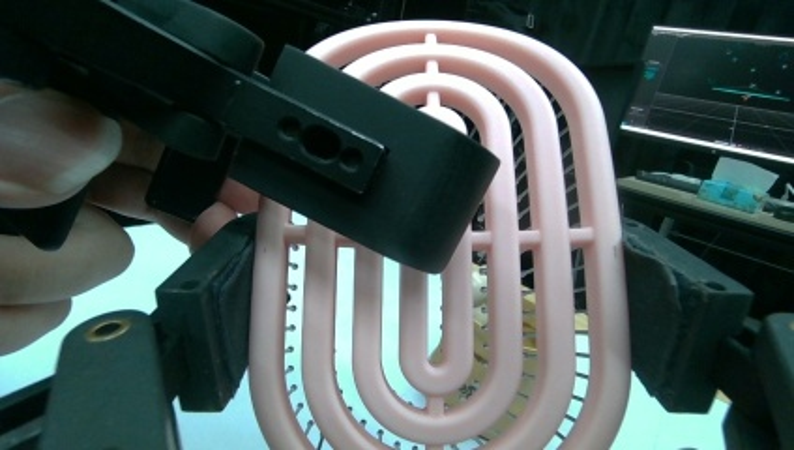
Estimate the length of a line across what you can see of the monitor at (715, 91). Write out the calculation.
True span ≈ 35.2 cm
Edges: (707, 148), (725, 33)
Span in the image = √((725 − 707)² + (148 − 33)²) = 116 px
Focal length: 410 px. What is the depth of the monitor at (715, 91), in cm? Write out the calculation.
Depth = focal length × true span / span in the image = 410 × 35.2 / 116 = 124.4 cm
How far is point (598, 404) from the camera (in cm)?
7.1
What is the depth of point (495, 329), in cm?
7.5
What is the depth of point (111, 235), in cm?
10.7
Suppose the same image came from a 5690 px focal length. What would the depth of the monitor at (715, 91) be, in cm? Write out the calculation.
Depth = focal length × true span / span in the image = 5690 × 35.2 / 116 = 1726.6 cm
